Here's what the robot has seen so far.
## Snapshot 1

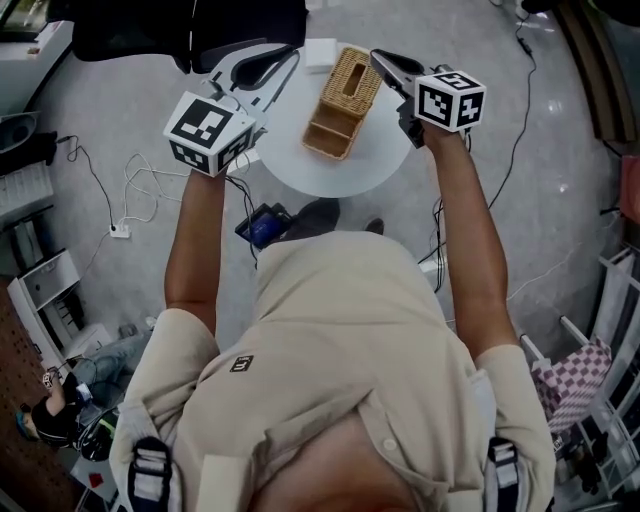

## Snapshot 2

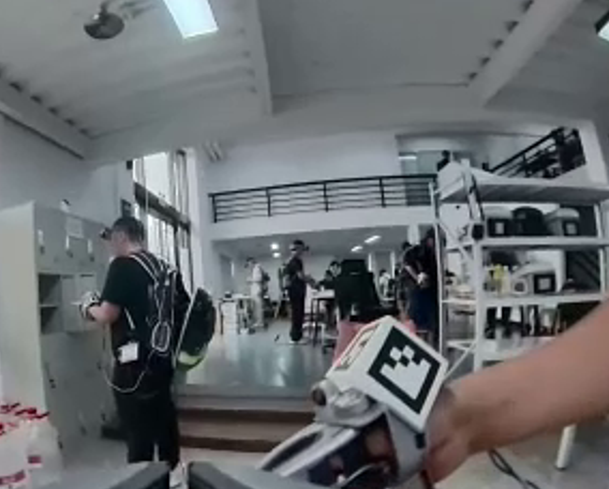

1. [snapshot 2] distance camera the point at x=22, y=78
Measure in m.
1.75
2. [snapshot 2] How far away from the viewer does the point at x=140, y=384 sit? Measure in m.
1.43
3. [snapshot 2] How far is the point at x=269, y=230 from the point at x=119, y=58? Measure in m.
3.48
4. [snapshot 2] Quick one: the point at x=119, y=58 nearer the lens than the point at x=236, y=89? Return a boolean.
true
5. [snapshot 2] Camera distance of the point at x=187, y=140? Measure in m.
2.92
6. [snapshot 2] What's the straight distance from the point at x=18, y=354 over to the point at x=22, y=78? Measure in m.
2.14
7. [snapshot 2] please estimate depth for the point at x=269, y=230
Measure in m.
5.20
